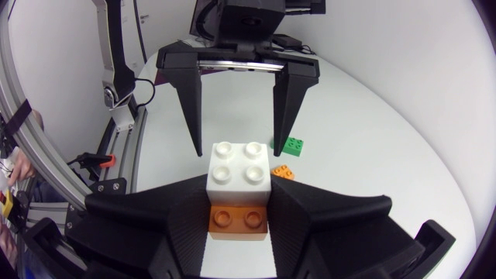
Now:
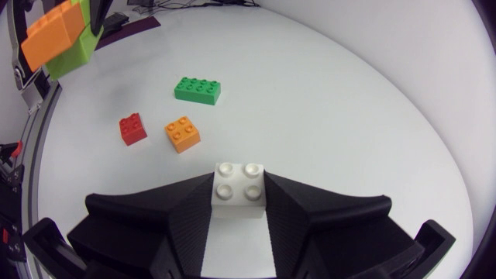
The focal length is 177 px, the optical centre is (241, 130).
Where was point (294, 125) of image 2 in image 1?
[347, 173]
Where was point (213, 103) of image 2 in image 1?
[298, 155]
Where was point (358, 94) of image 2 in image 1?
[391, 148]
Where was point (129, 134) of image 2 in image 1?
hidden
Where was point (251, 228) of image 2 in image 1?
hidden
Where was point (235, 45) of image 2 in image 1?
[304, 102]
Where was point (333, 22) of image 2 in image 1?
[377, 76]
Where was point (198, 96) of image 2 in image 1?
[290, 150]
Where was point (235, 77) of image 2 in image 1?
[310, 134]
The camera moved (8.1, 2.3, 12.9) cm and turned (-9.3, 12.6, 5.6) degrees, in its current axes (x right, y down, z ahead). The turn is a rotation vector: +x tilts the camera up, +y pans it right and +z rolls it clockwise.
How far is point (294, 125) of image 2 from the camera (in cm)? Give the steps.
Match in image 1: (347, 173)
Lens distortion: too large to triangulate
Estimated depth ≈ 23.8 cm
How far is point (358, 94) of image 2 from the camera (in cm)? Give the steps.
Match in image 1: (391, 148)
Lens distortion: too large to triangulate
Estimated depth ≈ 30.7 cm
